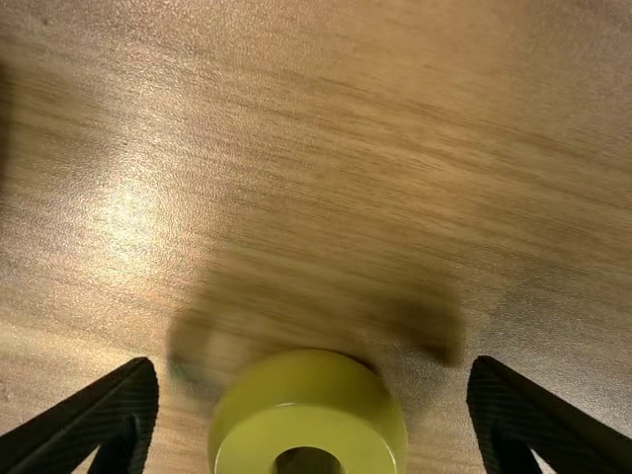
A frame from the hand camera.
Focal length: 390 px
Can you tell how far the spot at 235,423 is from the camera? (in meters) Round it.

0.08 meters.

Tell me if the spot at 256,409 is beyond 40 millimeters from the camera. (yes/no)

Yes.

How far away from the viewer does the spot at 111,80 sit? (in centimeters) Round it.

8 centimeters.

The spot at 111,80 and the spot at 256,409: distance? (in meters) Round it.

0.08 meters.

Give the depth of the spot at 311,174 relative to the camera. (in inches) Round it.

3 inches.

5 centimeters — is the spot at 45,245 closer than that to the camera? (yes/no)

No.

